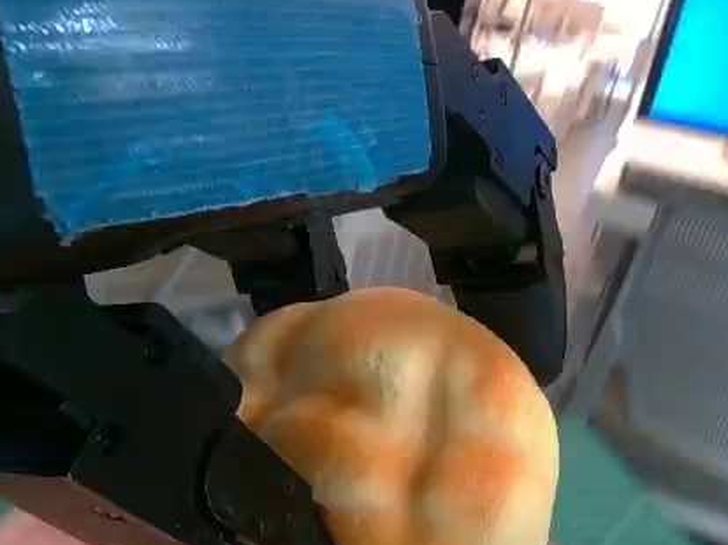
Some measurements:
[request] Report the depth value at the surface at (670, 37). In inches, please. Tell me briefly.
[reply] It's 41.9 inches away.
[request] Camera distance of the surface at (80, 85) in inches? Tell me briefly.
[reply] I'd say 2.2 inches.
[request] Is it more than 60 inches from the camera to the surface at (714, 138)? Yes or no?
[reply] No
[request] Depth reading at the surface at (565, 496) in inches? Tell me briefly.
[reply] It's 16.5 inches away.
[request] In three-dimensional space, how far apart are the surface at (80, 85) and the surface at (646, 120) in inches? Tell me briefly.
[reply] Around 47.1 inches, point to point.
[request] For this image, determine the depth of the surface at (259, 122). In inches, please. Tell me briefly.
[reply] Looks like 2.6 inches.
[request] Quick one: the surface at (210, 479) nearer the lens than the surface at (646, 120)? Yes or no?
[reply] Yes
